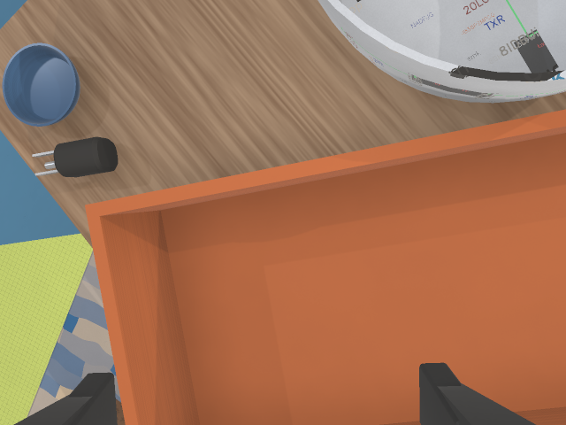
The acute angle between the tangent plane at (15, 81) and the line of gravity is 24 degrees.
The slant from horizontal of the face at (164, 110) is 0 degrees.
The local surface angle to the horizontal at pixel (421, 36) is 0 degrees.
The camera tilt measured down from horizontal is 78 degrees.
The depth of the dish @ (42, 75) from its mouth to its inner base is 1.3 centimetres.
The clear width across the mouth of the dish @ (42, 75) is 5.3 centimetres.
